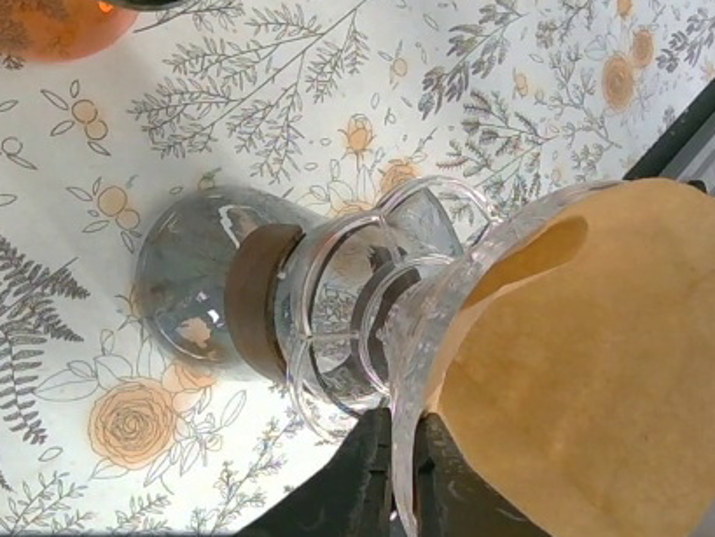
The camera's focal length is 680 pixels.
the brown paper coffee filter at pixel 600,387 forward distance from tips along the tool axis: 3.3 centimetres
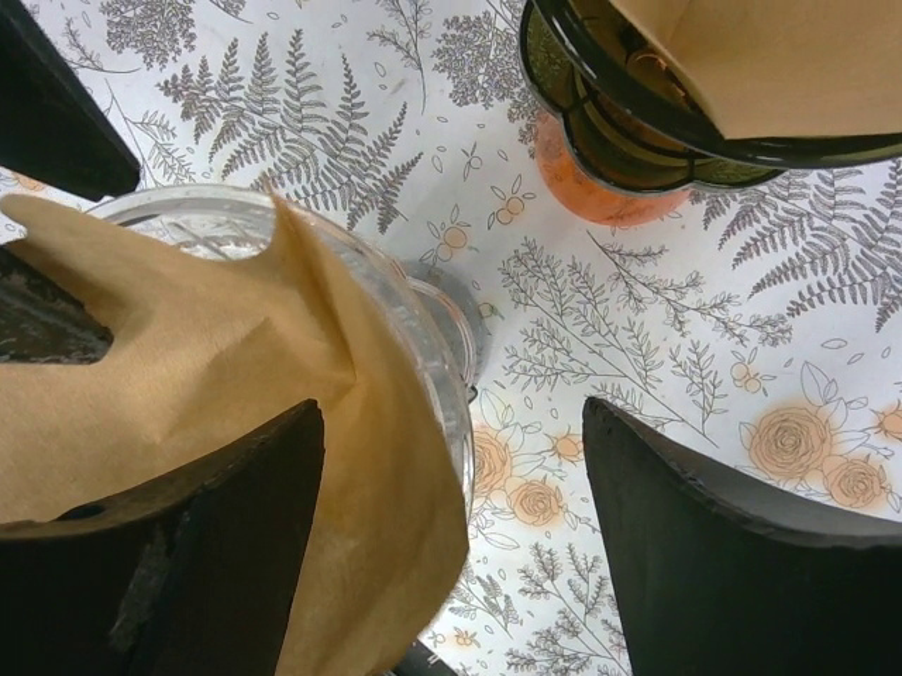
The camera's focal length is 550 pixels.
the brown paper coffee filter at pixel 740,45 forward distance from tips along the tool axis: 6.7 centimetres
